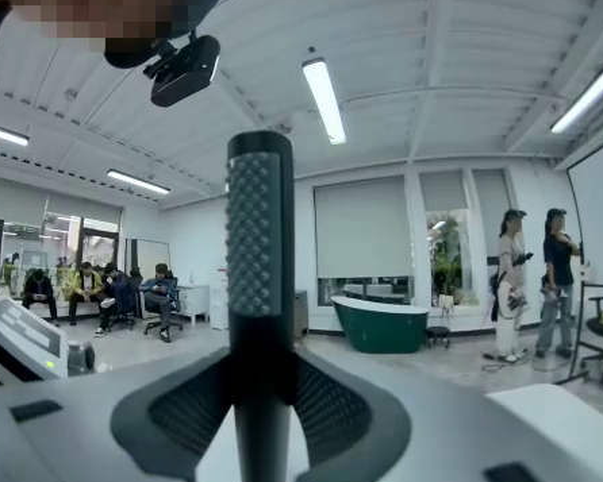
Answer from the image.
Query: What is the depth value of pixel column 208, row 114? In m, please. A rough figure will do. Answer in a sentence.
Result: Pixel column 208, row 114 is at a depth of 1.94 metres.
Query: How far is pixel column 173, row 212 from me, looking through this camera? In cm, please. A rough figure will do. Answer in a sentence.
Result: The camera is separated from pixel column 173, row 212 by 426 centimetres.
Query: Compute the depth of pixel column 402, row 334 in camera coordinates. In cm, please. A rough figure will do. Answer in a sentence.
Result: Pixel column 402, row 334 has a depth from the camera of 224 centimetres.
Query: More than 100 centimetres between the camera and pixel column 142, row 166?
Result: Yes
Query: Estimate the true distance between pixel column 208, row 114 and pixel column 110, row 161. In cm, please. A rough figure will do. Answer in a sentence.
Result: The segment joining pixel column 208, row 114 and pixel column 110, row 161 has a length of 206 centimetres.
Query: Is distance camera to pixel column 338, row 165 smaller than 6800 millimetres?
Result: Yes
